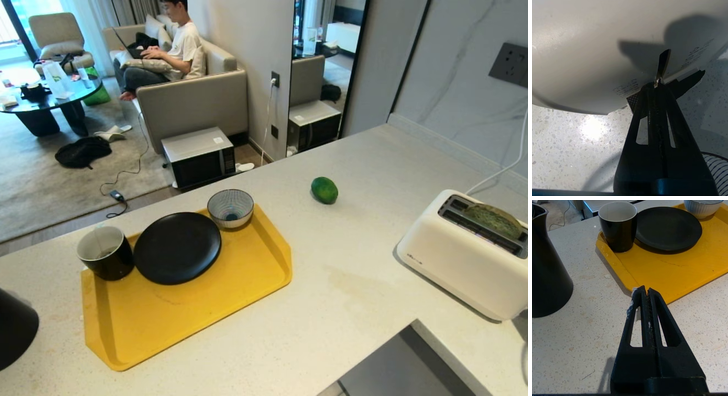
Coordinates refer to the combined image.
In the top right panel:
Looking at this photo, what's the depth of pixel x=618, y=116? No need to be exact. about 9 in
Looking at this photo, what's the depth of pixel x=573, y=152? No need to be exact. about 9 in
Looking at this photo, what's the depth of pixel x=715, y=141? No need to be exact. about 9 in
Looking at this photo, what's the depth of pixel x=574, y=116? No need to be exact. about 9 in
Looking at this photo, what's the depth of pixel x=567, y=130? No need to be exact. about 9 in
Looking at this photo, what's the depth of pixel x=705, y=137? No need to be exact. about 9 in
